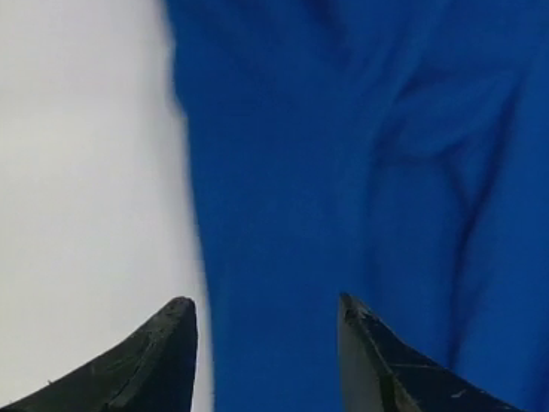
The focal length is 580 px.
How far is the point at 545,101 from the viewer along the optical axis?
23.3 cm

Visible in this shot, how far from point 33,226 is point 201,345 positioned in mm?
105

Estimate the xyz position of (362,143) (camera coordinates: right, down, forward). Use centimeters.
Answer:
(3.6, -2.6, 24.6)

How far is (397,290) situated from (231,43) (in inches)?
5.06

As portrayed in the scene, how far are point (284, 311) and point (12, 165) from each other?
15.4 cm

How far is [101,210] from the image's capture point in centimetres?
28.2

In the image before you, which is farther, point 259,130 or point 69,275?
point 69,275

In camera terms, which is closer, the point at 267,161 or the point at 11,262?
the point at 267,161

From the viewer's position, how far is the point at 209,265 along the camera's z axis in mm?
270

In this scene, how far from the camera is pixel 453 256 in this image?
25.1 centimetres

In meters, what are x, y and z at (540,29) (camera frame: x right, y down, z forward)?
(0.102, -0.068, 0.228)

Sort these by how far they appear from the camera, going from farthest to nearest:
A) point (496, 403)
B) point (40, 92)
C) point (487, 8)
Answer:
point (40, 92) > point (487, 8) > point (496, 403)

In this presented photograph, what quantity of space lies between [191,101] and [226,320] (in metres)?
0.102

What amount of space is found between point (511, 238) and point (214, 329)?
0.139 meters

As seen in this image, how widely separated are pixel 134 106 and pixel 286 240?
94 mm

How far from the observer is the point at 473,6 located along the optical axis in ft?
0.751

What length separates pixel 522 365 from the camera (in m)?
0.254

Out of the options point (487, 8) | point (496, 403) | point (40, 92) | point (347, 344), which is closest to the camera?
point (496, 403)

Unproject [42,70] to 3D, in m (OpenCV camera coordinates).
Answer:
(-0.111, -0.064, 0.275)

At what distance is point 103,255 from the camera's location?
287 millimetres

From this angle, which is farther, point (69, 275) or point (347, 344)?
point (69, 275)

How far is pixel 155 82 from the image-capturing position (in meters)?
0.266

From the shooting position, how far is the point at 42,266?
11.63 inches
